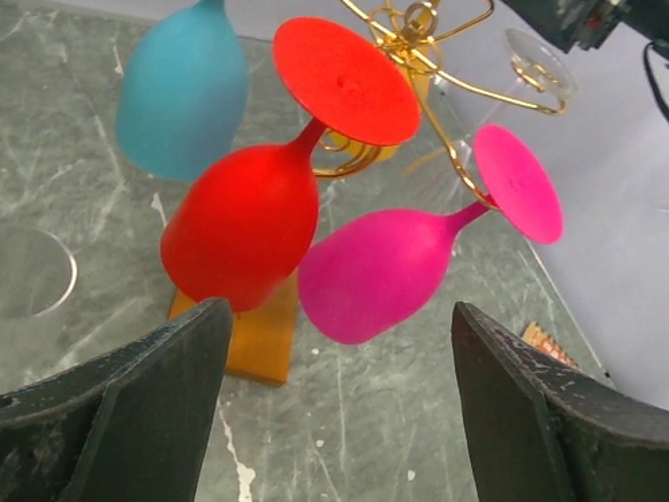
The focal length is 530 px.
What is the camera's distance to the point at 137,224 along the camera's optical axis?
0.537 meters

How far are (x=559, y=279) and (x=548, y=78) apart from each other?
2.022 feet

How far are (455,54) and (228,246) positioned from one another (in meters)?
0.869

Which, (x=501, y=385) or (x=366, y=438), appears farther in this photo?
(x=366, y=438)

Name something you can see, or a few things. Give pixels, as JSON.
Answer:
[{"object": "pink glass", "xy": [377, 275]}, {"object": "red glass", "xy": [242, 225]}]

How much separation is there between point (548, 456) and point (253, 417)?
1.440 ft

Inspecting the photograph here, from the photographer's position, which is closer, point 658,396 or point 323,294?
point 323,294

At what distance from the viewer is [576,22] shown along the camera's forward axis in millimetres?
369

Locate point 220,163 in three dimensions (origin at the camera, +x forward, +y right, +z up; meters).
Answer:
(0.288, -0.061, 0.047)

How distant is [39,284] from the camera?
0.292m

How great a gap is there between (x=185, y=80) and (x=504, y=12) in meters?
0.817

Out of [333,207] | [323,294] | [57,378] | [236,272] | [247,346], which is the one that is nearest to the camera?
[57,378]

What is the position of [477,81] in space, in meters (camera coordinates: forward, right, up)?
(1.012, 0.279, 0.331)

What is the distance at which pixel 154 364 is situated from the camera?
4.02 inches

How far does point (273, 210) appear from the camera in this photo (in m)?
0.279

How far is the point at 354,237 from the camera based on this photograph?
1.122 ft

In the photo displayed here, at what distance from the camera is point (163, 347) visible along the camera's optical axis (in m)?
0.110

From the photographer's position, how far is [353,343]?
0.369 m
